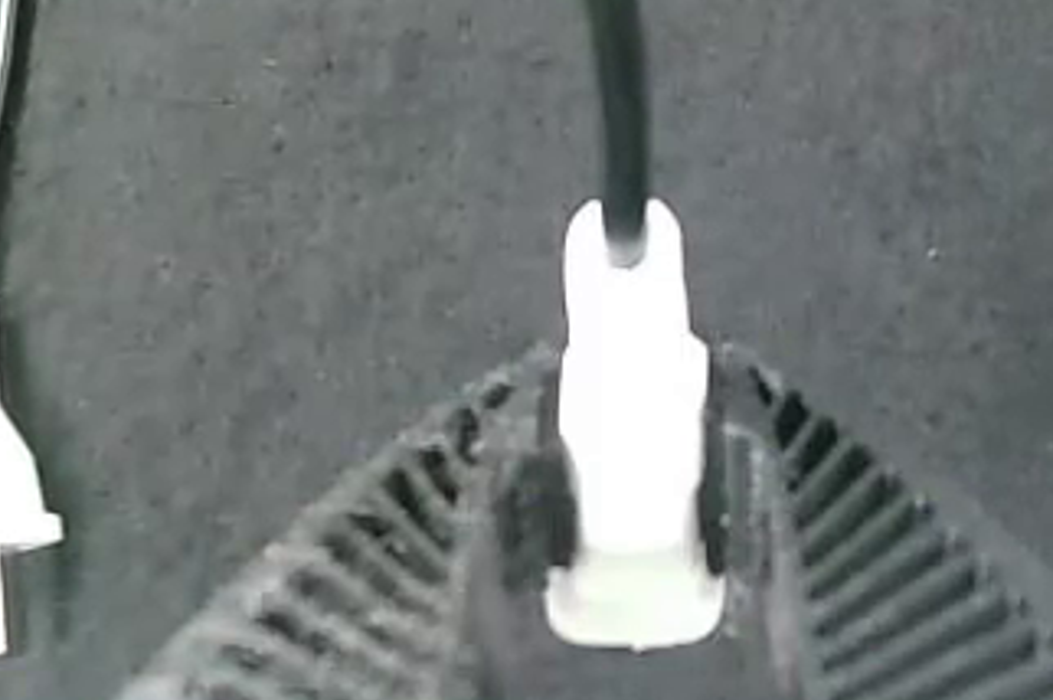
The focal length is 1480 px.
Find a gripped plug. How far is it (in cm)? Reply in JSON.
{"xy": [632, 459], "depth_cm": 12.2}
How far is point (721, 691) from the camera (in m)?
0.20
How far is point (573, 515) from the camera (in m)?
0.12
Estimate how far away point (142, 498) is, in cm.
21.4
